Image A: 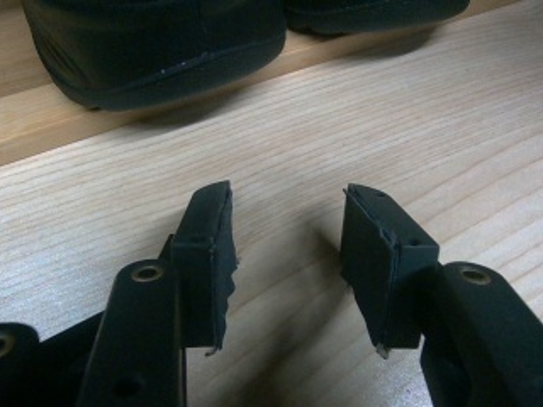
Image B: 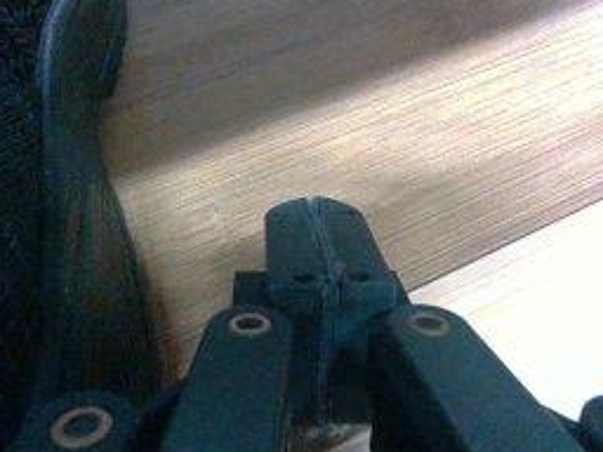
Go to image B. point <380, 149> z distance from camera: 13.6 cm
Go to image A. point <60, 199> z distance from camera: 11.5 cm
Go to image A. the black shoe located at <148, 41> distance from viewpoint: 9.4 cm
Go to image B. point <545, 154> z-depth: 13.6 cm
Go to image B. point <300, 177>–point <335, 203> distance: 3.2 cm
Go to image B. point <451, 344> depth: 6.8 cm
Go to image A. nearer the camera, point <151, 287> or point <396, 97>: point <151, 287>
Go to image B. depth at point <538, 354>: 11.0 cm
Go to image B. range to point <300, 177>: 13.1 cm
